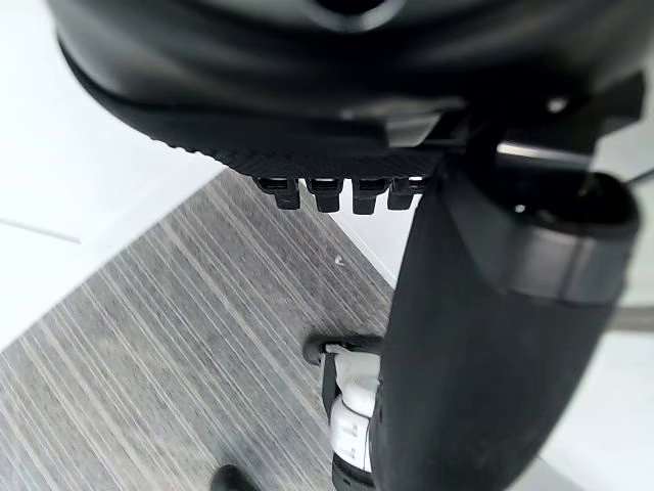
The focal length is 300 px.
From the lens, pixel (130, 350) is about 24 inches away.
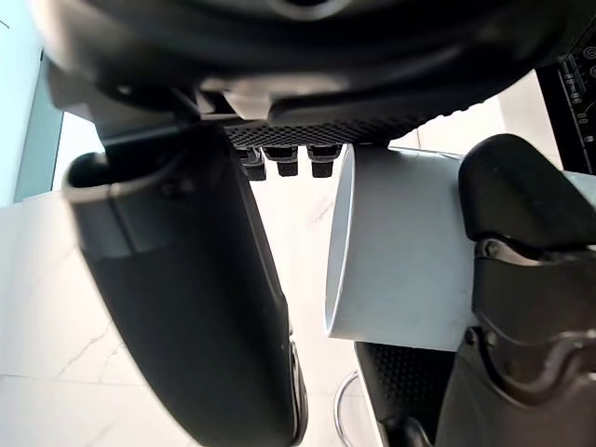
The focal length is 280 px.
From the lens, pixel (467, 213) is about 4 inches away.
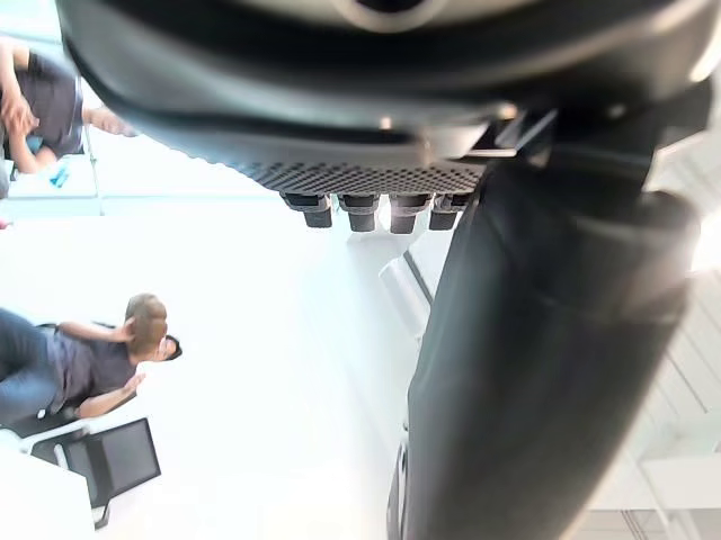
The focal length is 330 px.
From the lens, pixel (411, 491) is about 3 inches away.
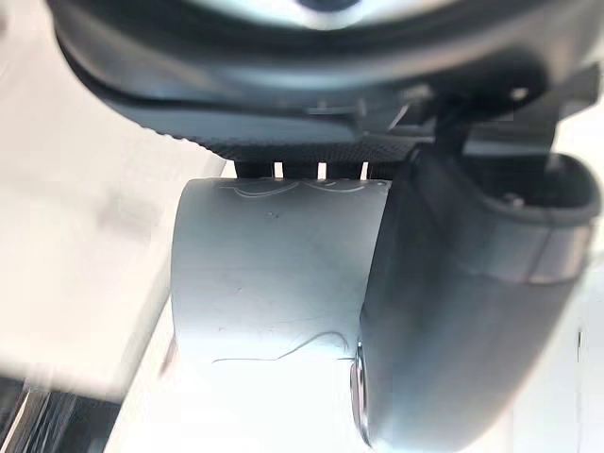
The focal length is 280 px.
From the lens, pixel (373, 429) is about 3 inches away.
